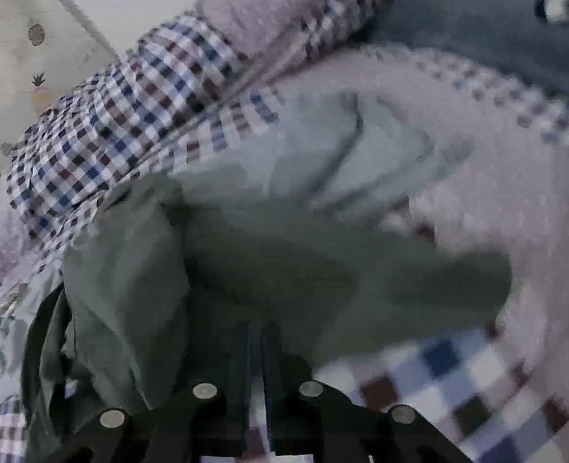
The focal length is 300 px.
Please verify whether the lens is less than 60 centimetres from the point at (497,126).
yep
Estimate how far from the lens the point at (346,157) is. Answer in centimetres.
33.5 centimetres
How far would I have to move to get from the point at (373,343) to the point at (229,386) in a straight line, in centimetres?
15.0 centimetres
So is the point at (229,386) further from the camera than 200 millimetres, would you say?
nope
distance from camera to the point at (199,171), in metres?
0.445 metres
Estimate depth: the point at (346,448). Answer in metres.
0.053 metres
